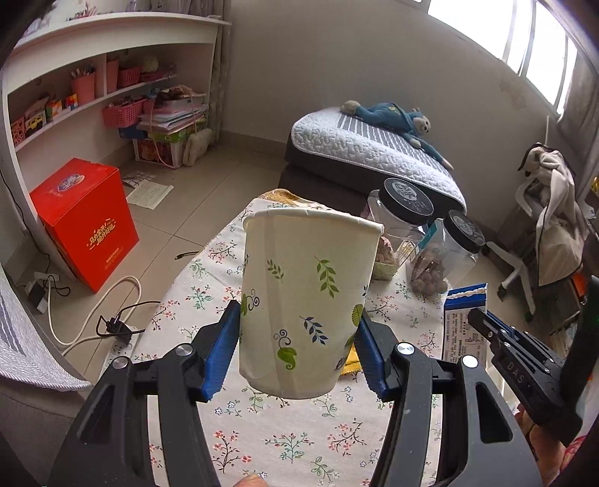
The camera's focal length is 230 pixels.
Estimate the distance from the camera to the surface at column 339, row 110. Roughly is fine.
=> 79 centimetres
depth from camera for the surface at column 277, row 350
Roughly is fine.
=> 9 centimetres
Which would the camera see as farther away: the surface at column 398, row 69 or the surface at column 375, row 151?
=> The surface at column 398, row 69
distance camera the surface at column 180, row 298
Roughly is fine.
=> 31 centimetres
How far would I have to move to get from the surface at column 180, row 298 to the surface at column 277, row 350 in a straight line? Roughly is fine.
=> 27 centimetres
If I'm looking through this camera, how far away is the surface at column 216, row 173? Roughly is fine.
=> 100 centimetres
